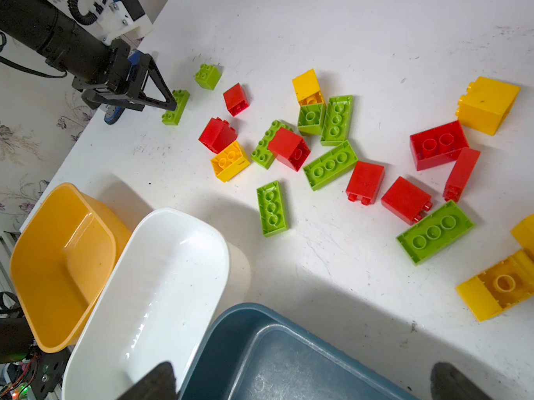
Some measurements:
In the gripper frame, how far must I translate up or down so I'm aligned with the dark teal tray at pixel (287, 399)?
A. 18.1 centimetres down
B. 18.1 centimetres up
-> A.
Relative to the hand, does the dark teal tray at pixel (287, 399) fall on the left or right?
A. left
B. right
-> A.
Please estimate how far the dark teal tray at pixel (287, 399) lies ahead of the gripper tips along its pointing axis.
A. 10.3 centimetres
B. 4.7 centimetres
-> A.
